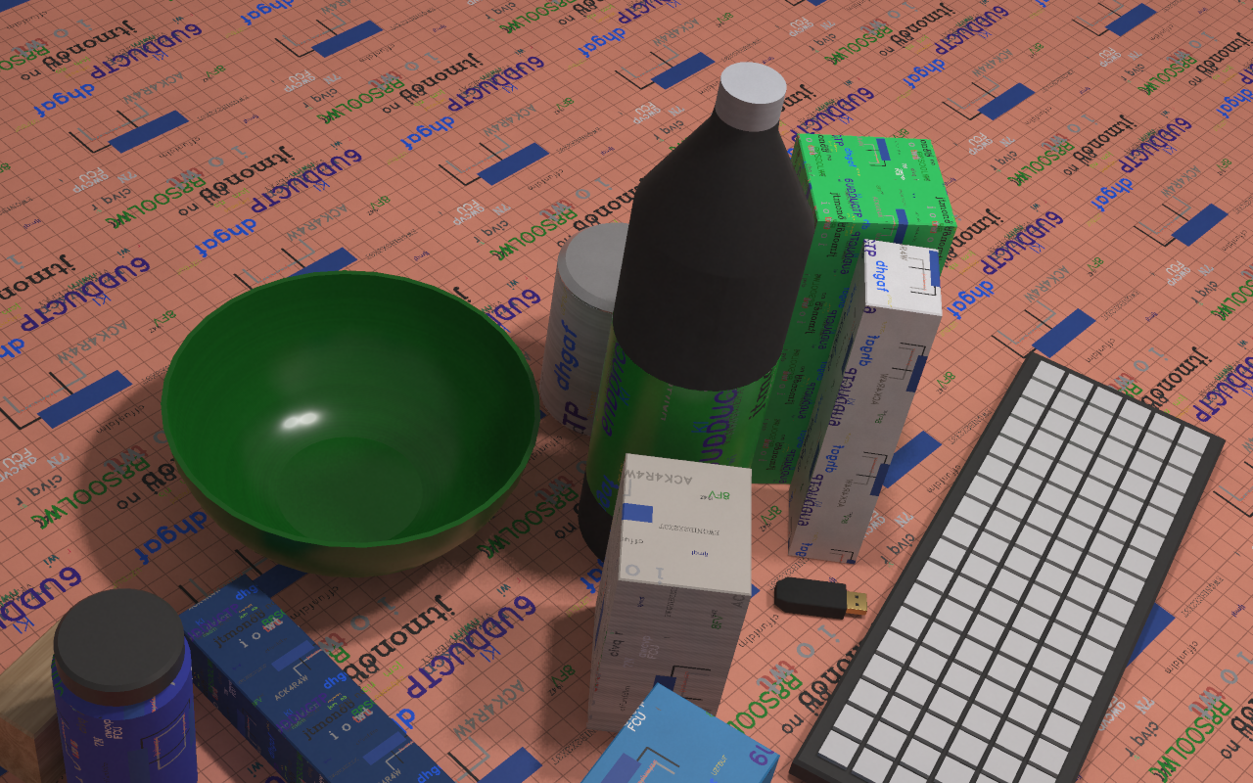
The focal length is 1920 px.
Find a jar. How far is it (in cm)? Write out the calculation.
Pixel: (124, 690)
Edge pixels: (54, 691), (192, 683)
Span in the image = sqrt((192 - 54)^2 + (691 - 683)^2) = 138 px
True span ≈ 5.9 cm
Depth = focal length * true span / span in the image = 1920 * 5.9 / 138 = 82.1 cm
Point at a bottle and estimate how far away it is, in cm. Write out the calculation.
Pixel: (701, 297)
Edge pixels: (615, 300), (786, 331)
Span in the image = sqrt((786 - 615)^2 + (331 - 300)^2) = 174 px
True span ≈ 8.5 cm
Depth = focal length * true span / span in the image = 1920 * 8.5 / 174 = 93.8 cm
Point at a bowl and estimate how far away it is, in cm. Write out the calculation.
Pixel: (349, 420)
Edge pixels: (162, 423), (538, 423)
Span in the image = 538 - 162 = 376 px
True span ≈ 19.6 cm
Depth = focal length * true span / span in the image = 1920 * 19.6 / 376 = 100.1 cm
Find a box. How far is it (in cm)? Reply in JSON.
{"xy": [671, 586], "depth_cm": 89.2}
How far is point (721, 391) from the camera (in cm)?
94.2
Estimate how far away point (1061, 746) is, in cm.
99.5
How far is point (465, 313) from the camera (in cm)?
107.1
